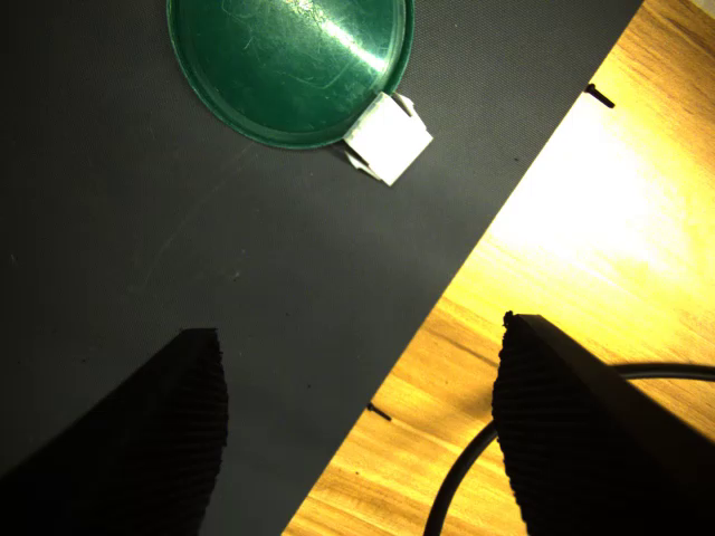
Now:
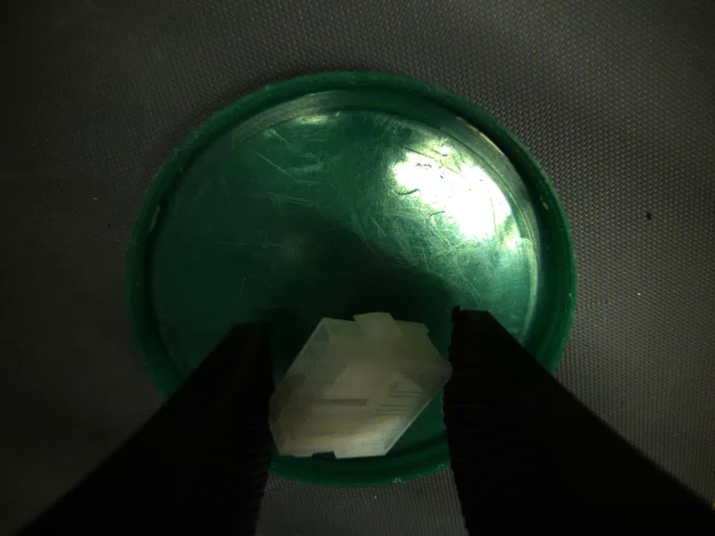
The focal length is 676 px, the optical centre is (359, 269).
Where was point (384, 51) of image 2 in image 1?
out of view
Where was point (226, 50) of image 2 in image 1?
out of view
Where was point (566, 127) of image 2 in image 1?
out of view
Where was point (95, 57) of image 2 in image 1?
out of view
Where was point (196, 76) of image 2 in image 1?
out of view
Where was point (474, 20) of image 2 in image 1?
out of view
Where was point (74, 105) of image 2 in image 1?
out of view
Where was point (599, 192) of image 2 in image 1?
out of view
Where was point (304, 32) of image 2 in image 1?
out of view
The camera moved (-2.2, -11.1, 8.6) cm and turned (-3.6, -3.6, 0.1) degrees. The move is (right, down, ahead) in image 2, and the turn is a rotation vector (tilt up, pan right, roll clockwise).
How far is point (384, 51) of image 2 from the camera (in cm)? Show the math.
Match in image 1: out of view, so can't triangulate
Depth ≈ 12.3 cm
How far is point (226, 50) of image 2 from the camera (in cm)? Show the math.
Match in image 1: out of view, so can't triangulate
Depth ≈ 12.1 cm
